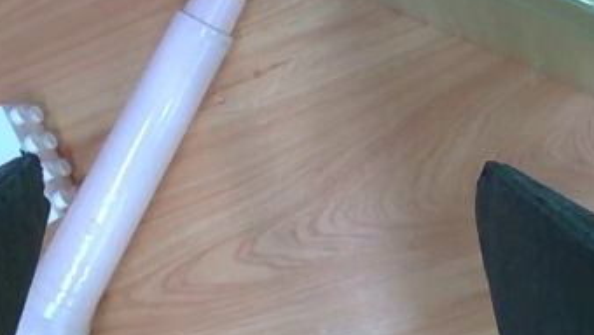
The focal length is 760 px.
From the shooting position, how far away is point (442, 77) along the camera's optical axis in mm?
363

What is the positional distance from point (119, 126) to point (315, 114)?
3.78 inches

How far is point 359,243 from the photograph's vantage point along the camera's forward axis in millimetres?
376

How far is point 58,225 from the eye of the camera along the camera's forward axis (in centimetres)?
38.2

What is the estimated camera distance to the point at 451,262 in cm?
37.0

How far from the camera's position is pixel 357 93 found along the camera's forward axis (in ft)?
1.213

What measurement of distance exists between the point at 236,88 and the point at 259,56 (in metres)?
0.020

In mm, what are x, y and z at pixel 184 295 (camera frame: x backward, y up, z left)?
(-394, -65, 58)

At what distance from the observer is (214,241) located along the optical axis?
1.274ft

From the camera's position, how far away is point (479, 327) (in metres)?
0.370

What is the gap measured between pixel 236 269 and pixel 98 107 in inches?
4.36

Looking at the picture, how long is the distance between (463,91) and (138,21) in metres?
0.168

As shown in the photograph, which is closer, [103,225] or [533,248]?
[533,248]

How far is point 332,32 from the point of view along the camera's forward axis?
36.9 cm

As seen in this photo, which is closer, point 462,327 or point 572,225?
point 572,225

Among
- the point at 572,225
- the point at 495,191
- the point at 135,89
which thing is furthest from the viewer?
the point at 135,89

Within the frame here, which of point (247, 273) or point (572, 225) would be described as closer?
point (572, 225)

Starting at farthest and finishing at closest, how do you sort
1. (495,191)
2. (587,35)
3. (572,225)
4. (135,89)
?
(135,89) > (587,35) > (495,191) > (572,225)

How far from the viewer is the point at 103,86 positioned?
391 millimetres

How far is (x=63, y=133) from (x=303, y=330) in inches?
6.32

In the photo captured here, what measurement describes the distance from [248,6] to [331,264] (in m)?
0.135

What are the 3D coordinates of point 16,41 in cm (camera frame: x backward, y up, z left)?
(-39.7, 6.8, 15.2)

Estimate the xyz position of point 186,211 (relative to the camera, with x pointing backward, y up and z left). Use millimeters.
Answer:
(-389, -22, 57)
